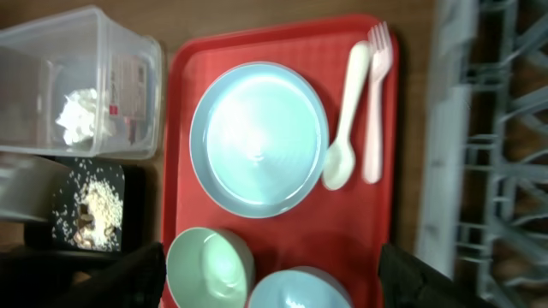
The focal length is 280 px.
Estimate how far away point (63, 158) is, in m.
0.525
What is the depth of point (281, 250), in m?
0.336
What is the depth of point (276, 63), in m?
0.341
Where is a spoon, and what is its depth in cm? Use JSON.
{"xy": [342, 121], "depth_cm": 29.6}
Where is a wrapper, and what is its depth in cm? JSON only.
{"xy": [77, 118], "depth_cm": 45.0}
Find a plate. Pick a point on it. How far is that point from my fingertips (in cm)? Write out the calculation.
Where the fingertips would meet: at (270, 255), depth ~ 9.5 cm
Plate: at (259, 138), depth ~ 34.9 cm
Ahead = object depth - fingertip depth = 34.9 - 9.5 = 25.4 cm
Right of the fingertips ~ -1.5 cm
Down from the fingertips ~ -5.4 cm
Distance = sqrt(ahead**2 + right**2 + down**2) = sqrt(25.4**2 + (-1.5)**2 + (-5.4)**2) = 26.0 cm
